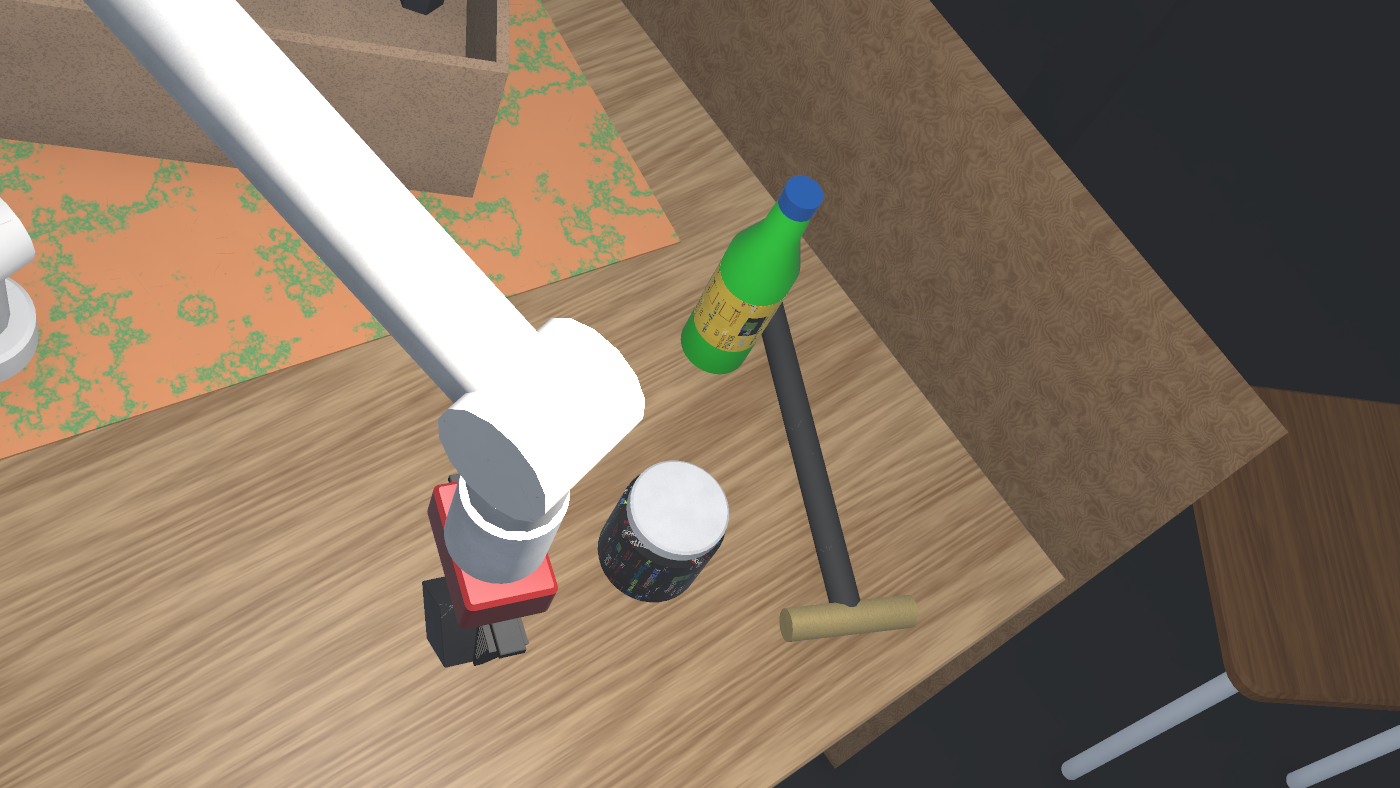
So how far away from us is the bottle seen at column 750, row 282 in this picture?
(A) 266 cm
(B) 125 cm
(B)
Which of these is closer to the viewer: the spot at pixel column 1225, row 283 or the jar seen at column 663, row 531?
(A) the jar seen at column 663, row 531
(B) the spot at pixel column 1225, row 283
(A)
For this image, determine the depth of the hammer seen at column 822, row 515.
(A) 290 cm
(B) 87 cm
(C) 195 cm
(D) 130 cm
(D)
Depth of the spot at pixel column 138, row 528 from the viewer?
(A) 28 cm
(B) 14 cm
(C) 116 cm
(D) 57 cm
(C)
How do the spot at pixel column 657, row 578 and the spot at pixel column 1248, row 201 compare, which is closer to the camera?
(A) the spot at pixel column 657, row 578
(B) the spot at pixel column 1248, row 201
(A)
I'm checking: the spot at pixel column 229, row 176 further than 200 cm from the camera?
(A) No
(B) Yes
(A)
